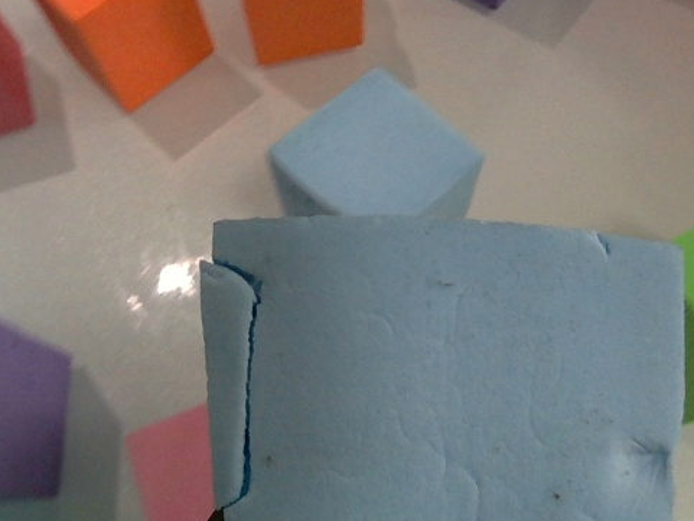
Operator: Distance of the desk at (x=605, y=113) from the lens?
Robot: About 305 mm.
Operator: Could you check which is nearer to the camera, the surface at (x=163, y=6) or the surface at (x=260, y=342)?
Robot: The surface at (x=260, y=342) is closer.
